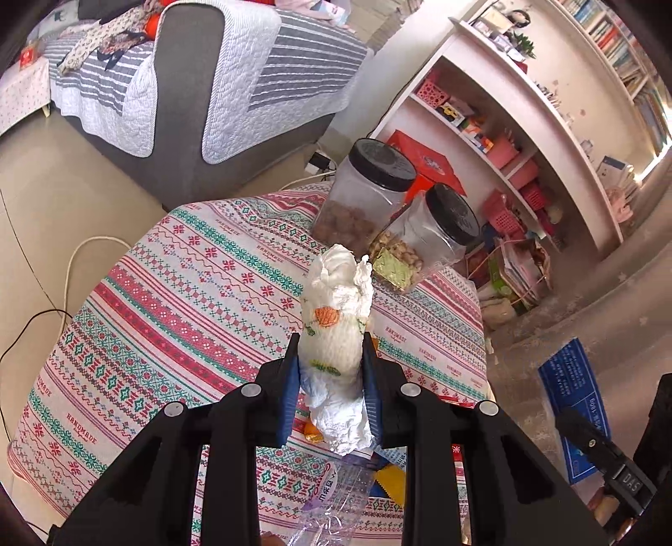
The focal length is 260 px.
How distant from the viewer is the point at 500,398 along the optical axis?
0.743 meters

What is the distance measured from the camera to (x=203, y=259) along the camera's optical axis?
0.283 m

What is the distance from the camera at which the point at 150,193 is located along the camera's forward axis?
517 millimetres

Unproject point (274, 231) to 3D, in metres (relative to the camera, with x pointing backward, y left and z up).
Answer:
(-0.372, 0.084, 0.069)

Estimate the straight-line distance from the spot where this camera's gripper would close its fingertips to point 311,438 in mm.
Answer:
162

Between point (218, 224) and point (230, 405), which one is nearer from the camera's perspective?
point (230, 405)

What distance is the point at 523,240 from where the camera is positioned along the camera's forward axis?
32.55 inches

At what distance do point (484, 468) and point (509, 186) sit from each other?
1085 mm

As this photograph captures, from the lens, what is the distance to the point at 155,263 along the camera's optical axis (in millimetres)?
248

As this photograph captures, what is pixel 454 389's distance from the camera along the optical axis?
370 millimetres

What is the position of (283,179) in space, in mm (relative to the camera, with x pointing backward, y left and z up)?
(-815, 159, 328)

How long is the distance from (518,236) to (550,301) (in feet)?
1.016

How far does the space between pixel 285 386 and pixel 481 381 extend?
0.481 m

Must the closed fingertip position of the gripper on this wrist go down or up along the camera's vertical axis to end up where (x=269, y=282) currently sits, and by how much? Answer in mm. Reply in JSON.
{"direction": "up", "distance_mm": 29}

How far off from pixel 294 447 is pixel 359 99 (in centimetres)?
115.1

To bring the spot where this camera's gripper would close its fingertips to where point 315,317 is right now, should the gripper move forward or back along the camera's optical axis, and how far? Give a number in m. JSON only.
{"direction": "back", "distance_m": 0.030}

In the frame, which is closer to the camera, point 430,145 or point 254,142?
point 254,142

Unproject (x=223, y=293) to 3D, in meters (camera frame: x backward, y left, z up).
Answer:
(-0.276, 0.122, -0.018)

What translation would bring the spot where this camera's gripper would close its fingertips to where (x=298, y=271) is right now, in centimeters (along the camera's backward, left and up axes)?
(-20.9, 4.3, 4.3)

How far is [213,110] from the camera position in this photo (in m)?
0.316

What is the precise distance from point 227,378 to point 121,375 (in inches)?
4.45

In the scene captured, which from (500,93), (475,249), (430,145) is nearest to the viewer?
(500,93)

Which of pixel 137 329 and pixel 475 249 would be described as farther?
pixel 475 249

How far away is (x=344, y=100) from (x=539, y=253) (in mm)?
942

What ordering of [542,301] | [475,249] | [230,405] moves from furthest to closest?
[475,249] → [542,301] → [230,405]

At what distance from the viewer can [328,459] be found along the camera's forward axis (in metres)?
0.235

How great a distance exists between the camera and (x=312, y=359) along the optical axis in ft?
0.329
